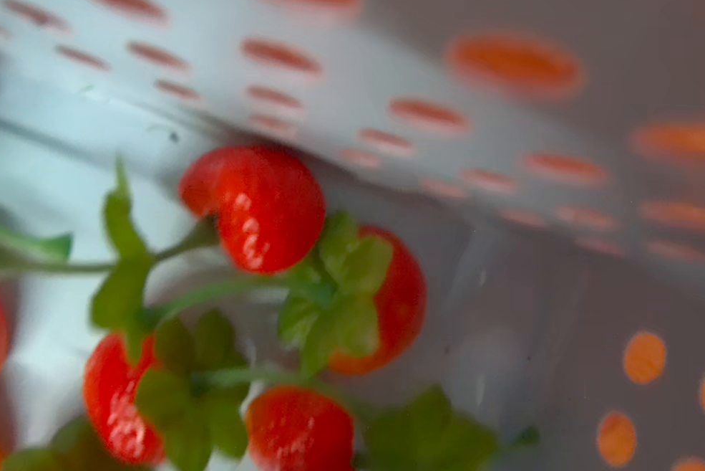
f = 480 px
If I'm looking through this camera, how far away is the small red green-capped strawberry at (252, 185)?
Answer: I'd estimate 9 cm.
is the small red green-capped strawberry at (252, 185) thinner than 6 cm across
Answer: Yes
